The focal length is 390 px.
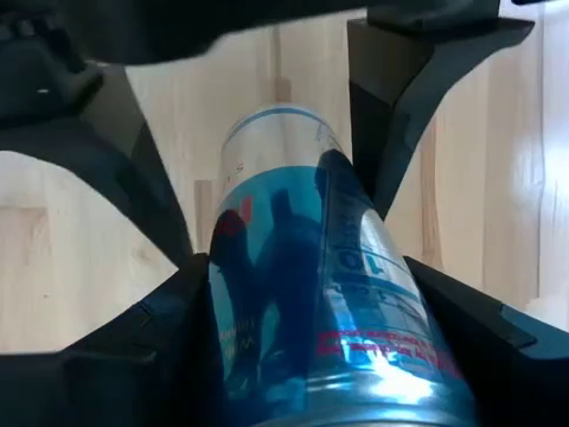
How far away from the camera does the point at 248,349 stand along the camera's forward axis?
0.066 meters

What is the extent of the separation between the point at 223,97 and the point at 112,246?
0.118 meters

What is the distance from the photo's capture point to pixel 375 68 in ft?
0.401

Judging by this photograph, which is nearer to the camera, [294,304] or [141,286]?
[294,304]

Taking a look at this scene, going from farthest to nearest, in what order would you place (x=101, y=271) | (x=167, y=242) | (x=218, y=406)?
1. (x=101, y=271)
2. (x=167, y=242)
3. (x=218, y=406)

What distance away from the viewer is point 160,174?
0.123m

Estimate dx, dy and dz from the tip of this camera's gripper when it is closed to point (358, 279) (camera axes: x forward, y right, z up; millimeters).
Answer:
(-35, 5, 5)

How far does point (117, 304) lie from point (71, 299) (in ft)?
0.090

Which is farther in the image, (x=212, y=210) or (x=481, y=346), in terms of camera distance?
(x=212, y=210)

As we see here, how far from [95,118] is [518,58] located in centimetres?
32.0

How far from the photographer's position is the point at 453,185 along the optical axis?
0.294 m

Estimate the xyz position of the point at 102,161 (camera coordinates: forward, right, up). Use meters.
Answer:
(0.101, -0.048, 0.014)

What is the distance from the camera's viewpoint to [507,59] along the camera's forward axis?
11.57 inches

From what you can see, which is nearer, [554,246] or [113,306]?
[113,306]

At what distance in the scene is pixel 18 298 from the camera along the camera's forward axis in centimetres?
23.1

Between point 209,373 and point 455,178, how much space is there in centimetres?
27.1

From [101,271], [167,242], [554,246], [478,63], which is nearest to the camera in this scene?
[478,63]

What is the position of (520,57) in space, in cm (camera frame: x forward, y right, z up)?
(29.6, 18.3, 12.0)

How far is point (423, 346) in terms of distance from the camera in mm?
65

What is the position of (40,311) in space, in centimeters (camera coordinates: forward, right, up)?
(23.5, -15.1, -6.1)

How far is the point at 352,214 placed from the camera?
0.093m

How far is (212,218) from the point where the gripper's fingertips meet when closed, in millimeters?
155

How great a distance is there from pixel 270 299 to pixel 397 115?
0.238 ft

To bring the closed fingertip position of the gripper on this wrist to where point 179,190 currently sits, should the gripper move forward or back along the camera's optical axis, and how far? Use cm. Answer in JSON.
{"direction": "forward", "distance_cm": 13.7}

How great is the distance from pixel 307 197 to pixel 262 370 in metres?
0.046

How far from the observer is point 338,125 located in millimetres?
266

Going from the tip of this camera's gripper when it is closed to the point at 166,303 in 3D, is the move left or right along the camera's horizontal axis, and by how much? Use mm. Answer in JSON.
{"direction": "left", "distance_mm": 32}
